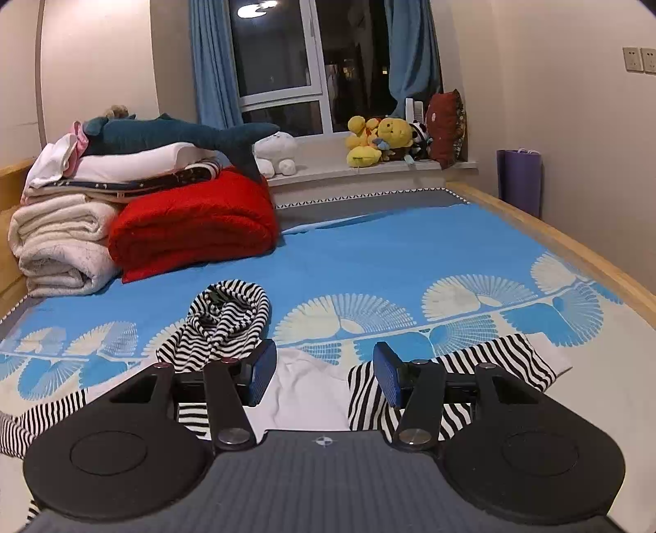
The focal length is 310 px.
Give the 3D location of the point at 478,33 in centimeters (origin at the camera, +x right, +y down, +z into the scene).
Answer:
(74.0, -118.2, 101.0)

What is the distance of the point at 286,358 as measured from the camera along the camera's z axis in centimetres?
50.2

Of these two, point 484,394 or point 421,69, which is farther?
point 421,69

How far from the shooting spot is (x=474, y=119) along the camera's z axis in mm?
1205

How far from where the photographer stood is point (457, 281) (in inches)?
26.08

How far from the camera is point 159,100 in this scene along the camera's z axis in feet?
3.68

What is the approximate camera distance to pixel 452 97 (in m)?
1.17

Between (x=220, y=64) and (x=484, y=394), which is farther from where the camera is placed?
(x=220, y=64)

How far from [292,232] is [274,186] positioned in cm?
37.7

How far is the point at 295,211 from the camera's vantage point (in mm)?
1276

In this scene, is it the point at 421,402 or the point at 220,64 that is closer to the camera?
the point at 421,402

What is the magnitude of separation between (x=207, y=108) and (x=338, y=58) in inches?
38.85

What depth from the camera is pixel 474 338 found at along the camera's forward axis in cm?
49.1

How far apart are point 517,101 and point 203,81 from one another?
1.77m

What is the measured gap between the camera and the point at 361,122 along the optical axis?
4.640 feet

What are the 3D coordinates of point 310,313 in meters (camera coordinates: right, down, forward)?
(-0.033, 0.079, 0.638)

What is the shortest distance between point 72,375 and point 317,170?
4.103 ft

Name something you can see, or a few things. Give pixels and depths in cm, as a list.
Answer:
- striped hood (229, 316): 62.5 cm
- red blanket (192, 220): 83.4 cm
- plush shark (176, 132): 91.5 cm
- wooden bed rail (574, 245): 63.8 cm
